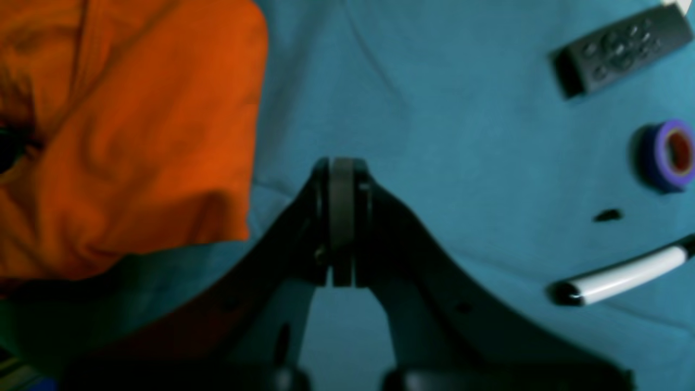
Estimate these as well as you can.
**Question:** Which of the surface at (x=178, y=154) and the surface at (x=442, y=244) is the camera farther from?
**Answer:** surface at (x=442, y=244)

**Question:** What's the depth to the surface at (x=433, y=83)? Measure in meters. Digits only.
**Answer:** 0.218

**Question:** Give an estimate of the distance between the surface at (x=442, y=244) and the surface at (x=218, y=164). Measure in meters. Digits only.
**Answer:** 0.159

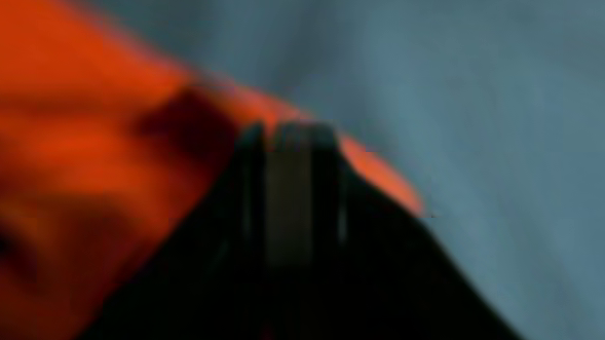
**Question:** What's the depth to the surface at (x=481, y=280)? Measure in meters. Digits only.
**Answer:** 0.233

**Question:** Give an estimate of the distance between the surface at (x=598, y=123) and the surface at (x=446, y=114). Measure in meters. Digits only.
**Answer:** 0.076

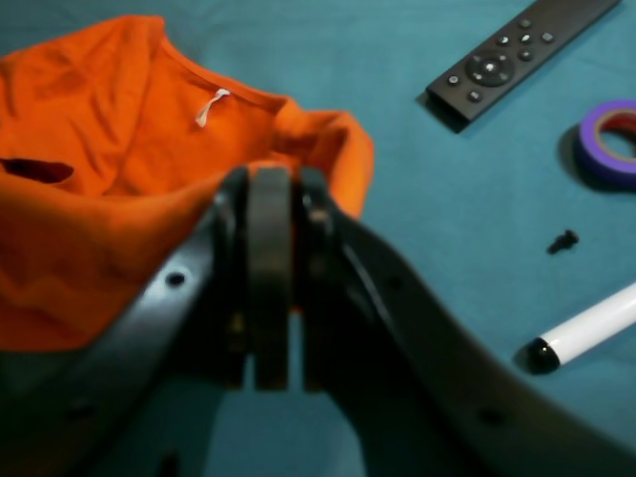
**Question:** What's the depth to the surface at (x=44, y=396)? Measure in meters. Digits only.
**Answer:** 0.059

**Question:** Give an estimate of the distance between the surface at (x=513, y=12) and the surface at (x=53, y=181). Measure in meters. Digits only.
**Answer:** 0.345

